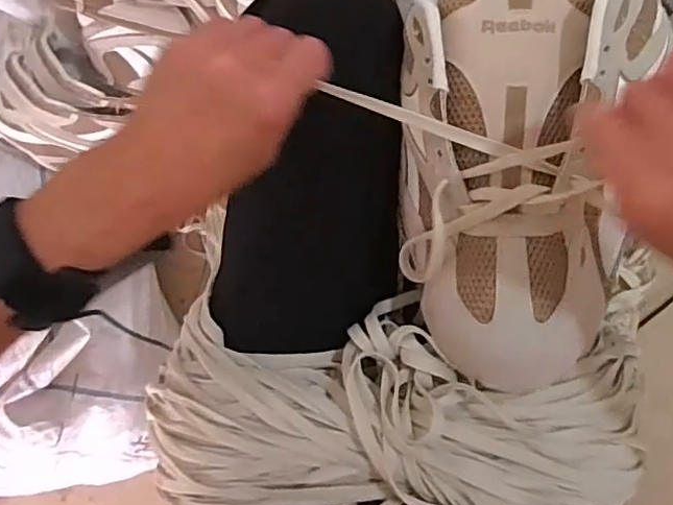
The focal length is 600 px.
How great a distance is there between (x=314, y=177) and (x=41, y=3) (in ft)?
1.42

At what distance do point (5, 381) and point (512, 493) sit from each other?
50.9 centimetres

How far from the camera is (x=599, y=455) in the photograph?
1.116ft

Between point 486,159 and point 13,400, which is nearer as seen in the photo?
point 486,159

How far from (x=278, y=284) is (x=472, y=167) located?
0.452 feet

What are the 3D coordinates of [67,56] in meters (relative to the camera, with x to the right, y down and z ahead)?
(-0.283, -0.207, 0.644)

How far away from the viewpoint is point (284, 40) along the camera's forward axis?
0.28 meters

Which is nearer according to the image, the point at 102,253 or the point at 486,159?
the point at 102,253

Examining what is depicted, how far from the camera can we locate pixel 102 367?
0.68 meters

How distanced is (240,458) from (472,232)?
0.19 m

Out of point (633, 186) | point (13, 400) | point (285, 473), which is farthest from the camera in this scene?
point (13, 400)

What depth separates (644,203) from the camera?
0.21 meters

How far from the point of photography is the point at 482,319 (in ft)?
1.06

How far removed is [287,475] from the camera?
360mm

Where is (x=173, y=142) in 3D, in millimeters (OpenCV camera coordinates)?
(-69, -47, 259)

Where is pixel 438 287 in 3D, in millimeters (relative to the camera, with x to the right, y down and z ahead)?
(59, 20, 348)

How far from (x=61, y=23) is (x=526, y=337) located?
1.864ft

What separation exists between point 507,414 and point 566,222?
11.0 centimetres

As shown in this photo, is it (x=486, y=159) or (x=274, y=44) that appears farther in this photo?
(x=486, y=159)

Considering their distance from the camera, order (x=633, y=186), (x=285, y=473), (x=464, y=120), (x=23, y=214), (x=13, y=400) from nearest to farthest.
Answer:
1. (x=633, y=186)
2. (x=23, y=214)
3. (x=464, y=120)
4. (x=285, y=473)
5. (x=13, y=400)

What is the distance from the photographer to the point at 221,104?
254mm

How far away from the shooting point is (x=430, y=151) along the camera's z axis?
0.33m

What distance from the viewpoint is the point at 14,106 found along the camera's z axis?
0.57 meters
